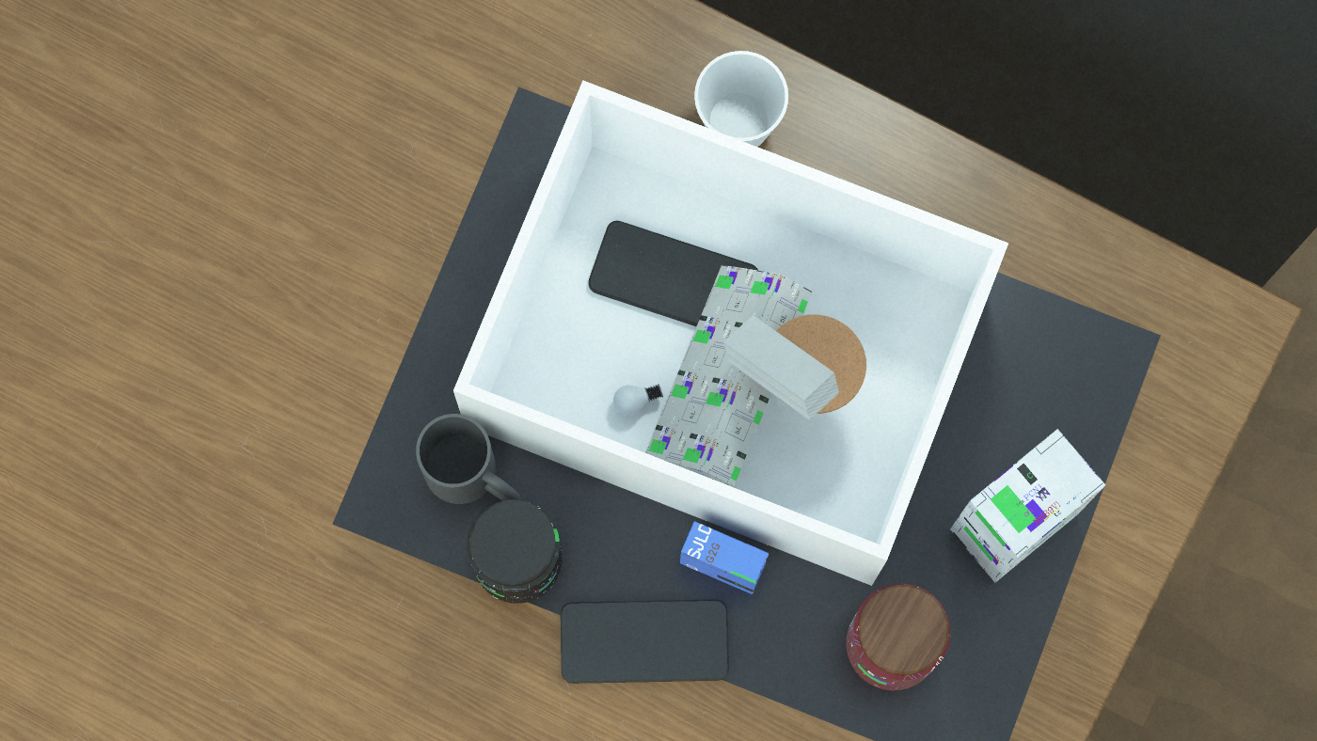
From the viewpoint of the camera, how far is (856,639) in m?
2.594

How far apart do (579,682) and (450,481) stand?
21.8cm

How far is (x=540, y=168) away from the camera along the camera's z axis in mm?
2784

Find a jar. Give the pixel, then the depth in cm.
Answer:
[515, 551], 259.7 cm

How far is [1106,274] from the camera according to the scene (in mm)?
2768

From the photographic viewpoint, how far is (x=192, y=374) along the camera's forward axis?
274.4 centimetres

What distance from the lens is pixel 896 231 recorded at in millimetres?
2661

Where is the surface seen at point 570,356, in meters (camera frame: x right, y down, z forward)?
(-0.081, -0.013, 2.746)

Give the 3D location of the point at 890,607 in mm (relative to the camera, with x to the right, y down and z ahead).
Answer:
(201, 206, 2581)

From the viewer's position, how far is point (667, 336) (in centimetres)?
275.0

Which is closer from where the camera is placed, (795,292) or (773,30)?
(795,292)

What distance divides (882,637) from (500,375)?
440 mm

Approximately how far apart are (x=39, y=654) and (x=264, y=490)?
0.249 m

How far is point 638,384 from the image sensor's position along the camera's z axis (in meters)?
2.741

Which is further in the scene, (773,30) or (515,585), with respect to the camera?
(773,30)

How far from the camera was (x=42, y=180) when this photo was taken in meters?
2.780

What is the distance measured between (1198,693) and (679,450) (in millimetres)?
972

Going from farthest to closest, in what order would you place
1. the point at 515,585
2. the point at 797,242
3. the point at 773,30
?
the point at 773,30, the point at 797,242, the point at 515,585

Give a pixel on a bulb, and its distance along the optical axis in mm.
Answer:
(634, 399), 2710 mm
